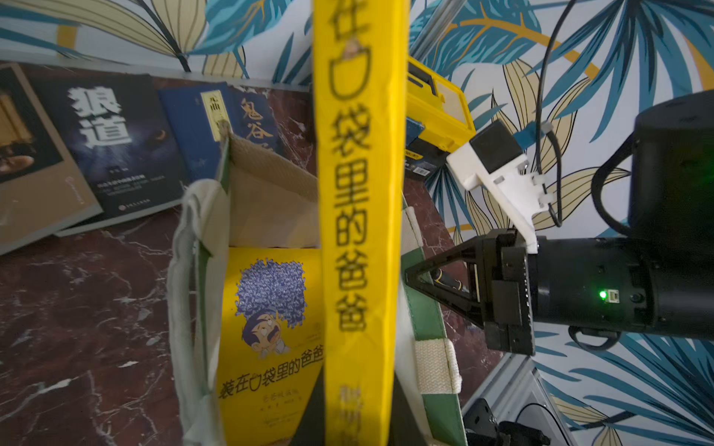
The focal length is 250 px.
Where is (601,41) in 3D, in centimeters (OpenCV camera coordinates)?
(42.2, -29.3, 43.1)

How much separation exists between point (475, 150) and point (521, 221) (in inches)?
2.31

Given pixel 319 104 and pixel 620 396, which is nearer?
pixel 319 104

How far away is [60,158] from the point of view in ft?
0.943

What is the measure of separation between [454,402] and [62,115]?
1.799ft

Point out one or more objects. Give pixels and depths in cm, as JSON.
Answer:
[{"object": "dark book", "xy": [115, 143], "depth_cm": 33.6}]

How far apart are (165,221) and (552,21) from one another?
74.1 cm

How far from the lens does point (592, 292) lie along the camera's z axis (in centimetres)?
15.4

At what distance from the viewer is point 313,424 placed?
0.063 metres

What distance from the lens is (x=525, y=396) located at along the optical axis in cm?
56.2

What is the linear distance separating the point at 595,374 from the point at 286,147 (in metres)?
0.782

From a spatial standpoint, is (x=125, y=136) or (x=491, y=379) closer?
(x=125, y=136)

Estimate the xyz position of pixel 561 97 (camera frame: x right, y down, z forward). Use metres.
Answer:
(0.397, -0.229, 0.485)

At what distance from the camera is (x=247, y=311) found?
310mm

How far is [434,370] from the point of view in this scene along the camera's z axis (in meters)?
0.219

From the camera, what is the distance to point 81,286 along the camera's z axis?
28.3cm

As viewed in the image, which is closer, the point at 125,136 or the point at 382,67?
the point at 382,67

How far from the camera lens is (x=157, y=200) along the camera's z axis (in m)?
0.332
